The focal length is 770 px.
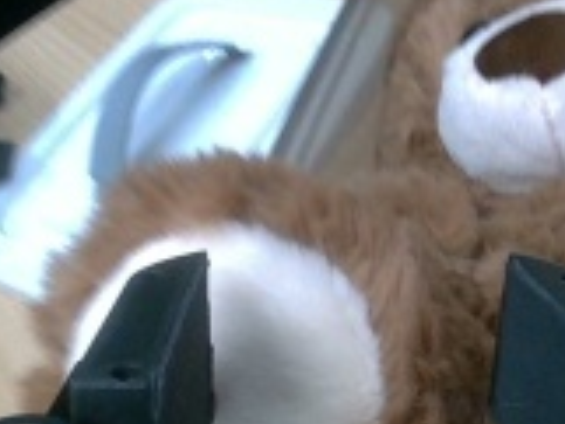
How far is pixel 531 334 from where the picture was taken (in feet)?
0.30

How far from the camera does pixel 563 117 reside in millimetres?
193

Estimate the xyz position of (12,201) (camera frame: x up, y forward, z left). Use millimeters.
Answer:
(5, 424, 150)

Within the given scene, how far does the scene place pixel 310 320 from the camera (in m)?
0.13

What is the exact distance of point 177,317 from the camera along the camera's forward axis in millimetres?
86

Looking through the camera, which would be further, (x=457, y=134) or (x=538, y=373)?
(x=457, y=134)

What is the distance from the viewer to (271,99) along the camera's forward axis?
427 millimetres

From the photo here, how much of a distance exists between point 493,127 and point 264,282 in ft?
0.32

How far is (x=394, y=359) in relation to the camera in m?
0.13

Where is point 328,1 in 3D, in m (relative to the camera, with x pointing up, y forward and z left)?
(0.126, 0.474, -0.028)

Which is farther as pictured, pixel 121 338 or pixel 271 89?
pixel 271 89

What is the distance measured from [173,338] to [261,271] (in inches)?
2.09

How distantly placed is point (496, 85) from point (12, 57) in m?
0.42

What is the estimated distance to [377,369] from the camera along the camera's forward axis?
12.7cm

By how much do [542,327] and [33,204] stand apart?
0.37 meters

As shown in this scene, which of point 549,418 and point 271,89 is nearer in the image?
point 549,418

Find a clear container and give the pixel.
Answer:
(363,22)

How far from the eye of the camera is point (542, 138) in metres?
0.20
